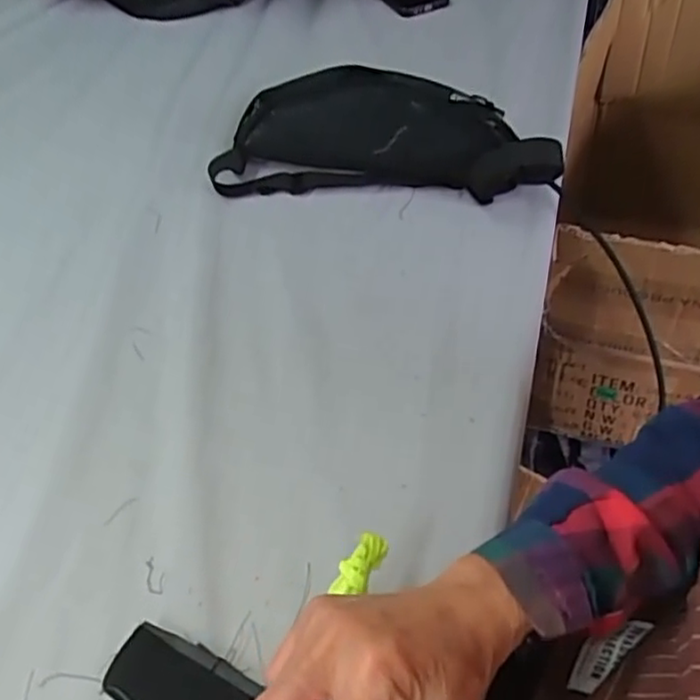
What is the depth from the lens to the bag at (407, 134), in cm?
63.3
